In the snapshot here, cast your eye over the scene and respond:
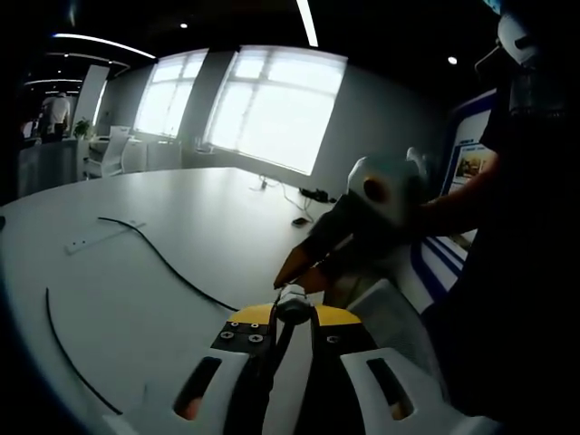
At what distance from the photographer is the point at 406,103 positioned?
1774 millimetres

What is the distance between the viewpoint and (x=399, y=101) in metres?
1.794

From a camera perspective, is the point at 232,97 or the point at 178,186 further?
the point at 232,97

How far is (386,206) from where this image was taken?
164mm

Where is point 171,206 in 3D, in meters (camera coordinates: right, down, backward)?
(-0.488, -0.053, -0.661)

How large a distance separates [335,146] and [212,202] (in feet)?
5.926

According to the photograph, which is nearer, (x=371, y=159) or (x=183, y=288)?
(x=371, y=159)

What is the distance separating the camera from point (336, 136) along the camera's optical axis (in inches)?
84.82

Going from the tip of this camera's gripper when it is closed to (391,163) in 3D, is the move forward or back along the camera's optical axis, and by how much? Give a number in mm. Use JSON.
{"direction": "forward", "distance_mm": 38}

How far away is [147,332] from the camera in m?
0.203

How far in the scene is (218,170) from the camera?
5.422 ft

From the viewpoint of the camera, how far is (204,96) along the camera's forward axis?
8.165 ft

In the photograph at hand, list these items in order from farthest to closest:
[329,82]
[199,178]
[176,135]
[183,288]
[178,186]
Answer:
1. [176,135]
2. [329,82]
3. [199,178]
4. [178,186]
5. [183,288]

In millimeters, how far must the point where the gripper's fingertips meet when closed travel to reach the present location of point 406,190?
131

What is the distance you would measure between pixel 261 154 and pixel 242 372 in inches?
106.07

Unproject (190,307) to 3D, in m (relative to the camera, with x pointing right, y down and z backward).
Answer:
(-0.194, 0.168, -0.299)

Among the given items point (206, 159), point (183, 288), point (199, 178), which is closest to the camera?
point (183, 288)

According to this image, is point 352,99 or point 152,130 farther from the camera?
point 152,130

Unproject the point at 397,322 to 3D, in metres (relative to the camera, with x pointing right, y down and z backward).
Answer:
(0.173, 0.170, -0.250)

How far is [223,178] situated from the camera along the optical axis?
1.384 metres

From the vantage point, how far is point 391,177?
0.150 m

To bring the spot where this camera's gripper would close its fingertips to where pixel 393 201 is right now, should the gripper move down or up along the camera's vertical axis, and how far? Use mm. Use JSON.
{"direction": "up", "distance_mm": 75}

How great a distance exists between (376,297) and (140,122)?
5.154 metres

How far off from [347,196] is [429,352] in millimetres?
256

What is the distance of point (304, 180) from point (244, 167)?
34.70 inches

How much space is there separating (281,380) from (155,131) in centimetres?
444.2

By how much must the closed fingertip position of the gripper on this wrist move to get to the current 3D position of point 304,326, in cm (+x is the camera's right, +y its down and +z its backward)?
(2.1, 16.3, -23.6)
